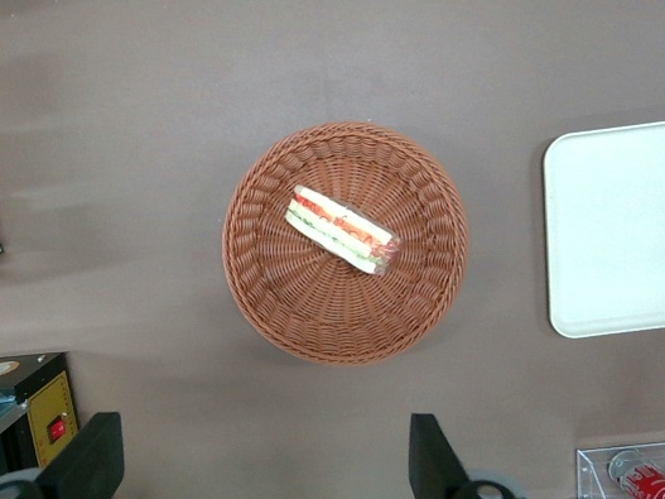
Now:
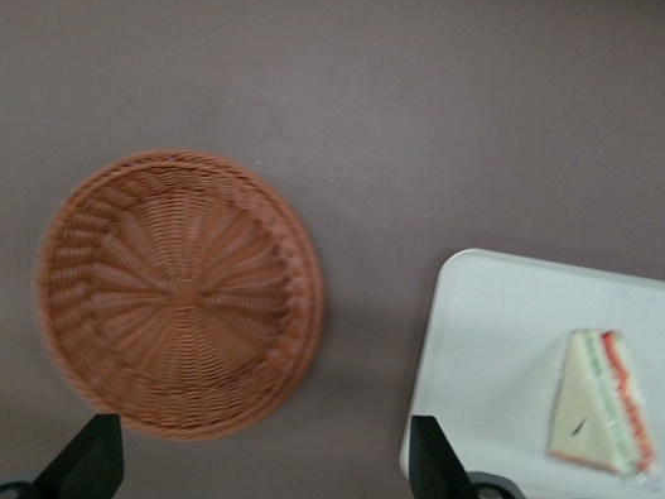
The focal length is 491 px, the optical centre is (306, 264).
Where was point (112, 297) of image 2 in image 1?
[281, 267]
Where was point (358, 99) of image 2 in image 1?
[438, 40]
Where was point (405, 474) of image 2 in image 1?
[562, 333]
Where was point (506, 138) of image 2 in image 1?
[569, 34]
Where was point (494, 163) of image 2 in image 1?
[564, 59]
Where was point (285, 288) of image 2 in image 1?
[423, 214]
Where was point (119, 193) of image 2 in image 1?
[269, 179]
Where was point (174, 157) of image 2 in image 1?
[313, 133]
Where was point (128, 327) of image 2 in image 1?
[301, 288]
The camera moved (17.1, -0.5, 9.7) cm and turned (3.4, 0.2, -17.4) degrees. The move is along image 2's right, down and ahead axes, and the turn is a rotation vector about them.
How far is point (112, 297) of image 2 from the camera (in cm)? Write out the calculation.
Same point in image 1: (281, 267)
Lens distortion: small
With the camera's turn undone = (281, 267) rotated by (-3.4, -0.2, 17.4) degrees = (275, 288)
Shift in x = 275 - 112 = 163 px
Pixels from centre = 275 - 306 = -31 px
Depth = (focal length * move right - pixels from centre * move ahead) / shift = (491 * 17.1 - (-31) * 9.7) / 163 = (8396.1 - (-300.7)) / 163 = 8696.8 / 163 = 53.4 cm
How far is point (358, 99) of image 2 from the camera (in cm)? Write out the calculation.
Same point in image 1: (438, 40)
Lens distortion: small
With the camera's turn undone = (438, 40) rotated by (-3.4, -0.2, 17.4) degrees = (488, 122)
Shift in x = 488 - 358 = 130 px
Pixels from centre = 488 - 306 = 182 px
Depth = (focal length * move right - pixels from centre * move ahead) / shift = (491 * 17.1 - 182 * 9.7) / 130 = (8396.1 - 1765.4) / 130 = 6630.7 / 130 = 51.0 cm
